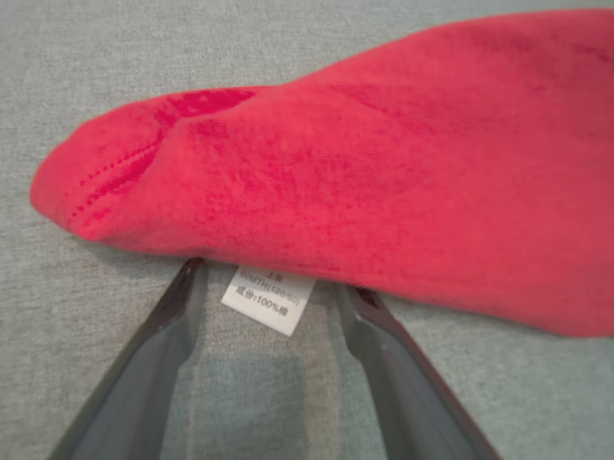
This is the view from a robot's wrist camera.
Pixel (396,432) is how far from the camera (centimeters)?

Around 6.3 centimeters.

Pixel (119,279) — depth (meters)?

0.092 meters or so.

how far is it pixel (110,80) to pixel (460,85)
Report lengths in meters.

approx 0.129 meters

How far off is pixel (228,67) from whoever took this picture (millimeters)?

Looks like 136 millimeters.

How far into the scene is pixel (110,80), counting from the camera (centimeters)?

Depth: 12.1 centimeters.

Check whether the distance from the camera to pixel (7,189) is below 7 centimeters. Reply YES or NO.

NO

